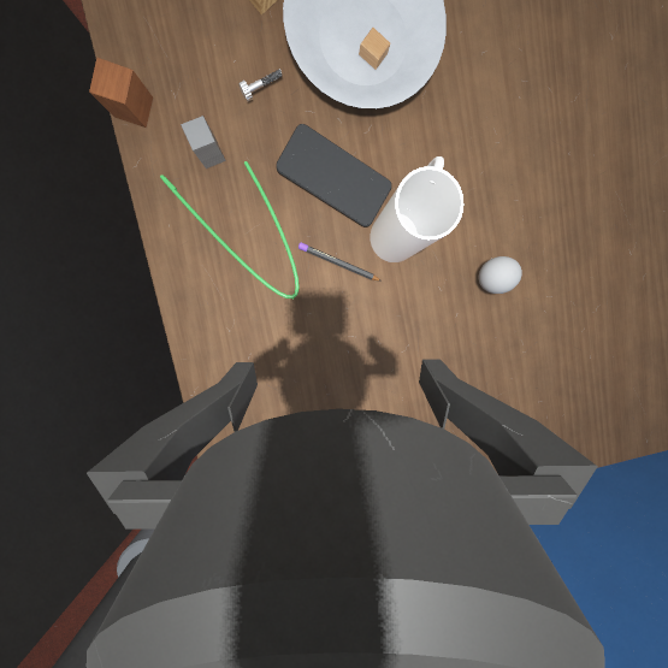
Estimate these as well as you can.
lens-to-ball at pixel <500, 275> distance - 0.340 m
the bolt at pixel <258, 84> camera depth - 0.330 m
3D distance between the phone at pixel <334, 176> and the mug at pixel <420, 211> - 0.126 m
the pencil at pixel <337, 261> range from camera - 0.359 m
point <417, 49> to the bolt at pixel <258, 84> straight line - 0.217 m
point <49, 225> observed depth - 0.479 m
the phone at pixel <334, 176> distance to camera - 0.350 m
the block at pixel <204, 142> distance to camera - 0.305 m
